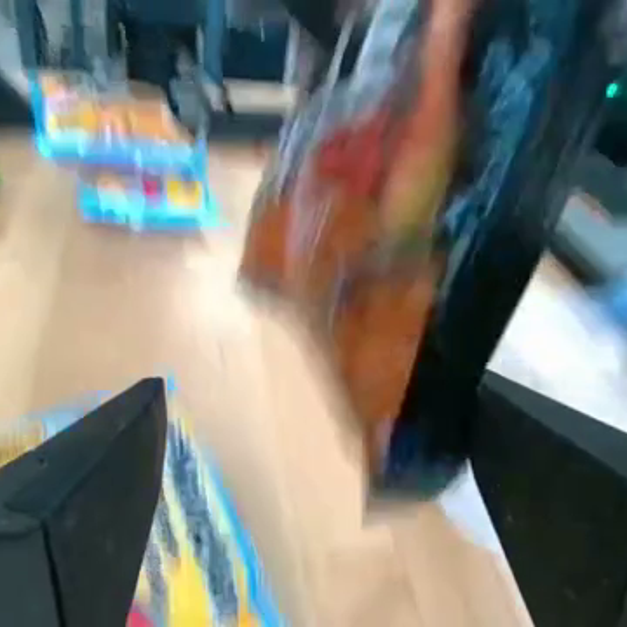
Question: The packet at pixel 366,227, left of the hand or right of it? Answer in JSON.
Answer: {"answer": "right"}

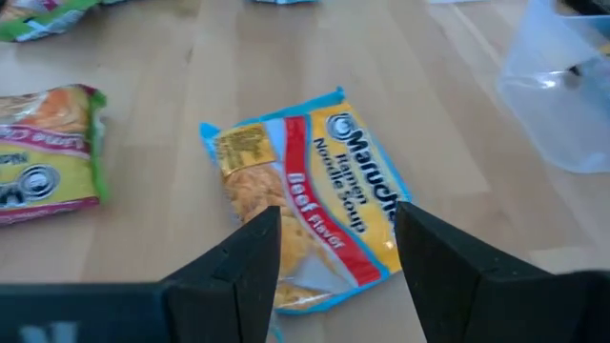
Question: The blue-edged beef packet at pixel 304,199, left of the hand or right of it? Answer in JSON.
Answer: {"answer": "left"}

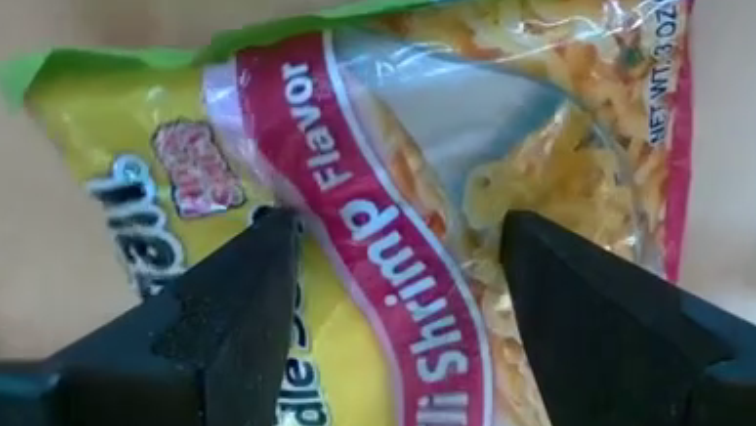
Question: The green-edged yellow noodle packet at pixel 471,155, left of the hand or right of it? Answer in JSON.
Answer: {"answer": "right"}

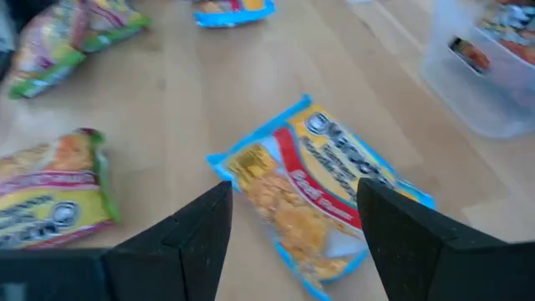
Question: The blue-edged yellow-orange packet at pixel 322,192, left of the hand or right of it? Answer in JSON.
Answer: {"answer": "right"}

